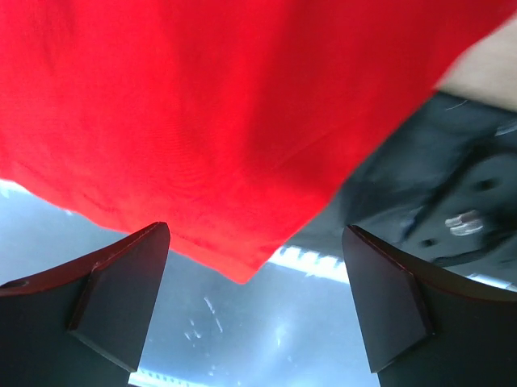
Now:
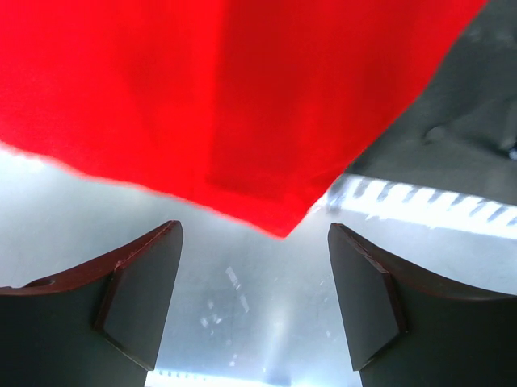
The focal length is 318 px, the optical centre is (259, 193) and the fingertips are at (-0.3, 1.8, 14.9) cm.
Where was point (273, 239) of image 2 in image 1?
[235, 283]
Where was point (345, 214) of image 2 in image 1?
[290, 270]
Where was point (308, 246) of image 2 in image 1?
[265, 289]
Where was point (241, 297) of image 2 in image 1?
[216, 320]
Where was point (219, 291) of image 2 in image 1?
[198, 313]
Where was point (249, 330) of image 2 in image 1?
[224, 347]
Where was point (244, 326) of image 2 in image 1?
[220, 343]
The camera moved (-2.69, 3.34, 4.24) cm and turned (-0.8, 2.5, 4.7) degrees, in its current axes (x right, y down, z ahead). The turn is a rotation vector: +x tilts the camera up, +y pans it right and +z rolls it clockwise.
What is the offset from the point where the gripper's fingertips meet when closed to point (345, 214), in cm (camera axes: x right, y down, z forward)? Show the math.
In image 1: (290, 270)
Lens distortion: small
Corrected for the turn = (290, 270) rotated by (0.8, -2.5, -4.7) degrees = (282, 263)
Shift in x = 282 - 345 = -63 px
Pixels from centre = 282 - 259 = 23 px
Depth = (focal length * move right - pixels from centre * move ahead) / shift = (318 * (-2.69) - 23 * 4.24) / (-63) = (-855.42 - 97.52) / (-63) = -952.94 / (-63) = 15.1 cm
Right of the camera = (x - centre x) * depth / focal length = (345 - 259) * 15.1 / 318 = 4.1 cm
Down from the camera = (y - centre y) * depth / focal length = (214 - 193) * 15.1 / 318 = 1.0 cm
Offset = (right, down, depth) - fingertips = (4.1, 1.0, 15.1) - (-0.3, 1.8, 14.9) = (4.4, -0.8, 0.2) cm
Would closing now pinch that exact spot? maybe
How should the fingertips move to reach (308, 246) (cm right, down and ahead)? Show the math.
In image 1: (265, 289)
Lens distortion: small
Corrected for the turn = (265, 289) rotated by (0.8, -2.5, -4.7) degrees = (259, 284)
Shift in x = 259 - 308 = -49 px
Pixels from centre = 259 - 259 = 0 px
Depth = (focal length * move right - pixels from centre * move ahead) / shift = (318 * (-2.69) - 0 * 4.24) / (-49) = (-855.42 - 0) / (-49) = -855.42 / (-49) = 17.5 cm
Right of the camera = (x - centre x) * depth / focal length = (308 - 259) * 17.5 / 318 = 2.7 cm
Down from the camera = (y - centre y) * depth / focal length = (246 - 193) * 17.5 / 318 = 2.9 cm
Offset = (right, down, depth) - fingertips = (2.7, 2.9, 17.5) - (-0.3, 1.8, 14.9) = (3.0, 1.1, 2.6) cm
Would closing now pinch that exact spot? no
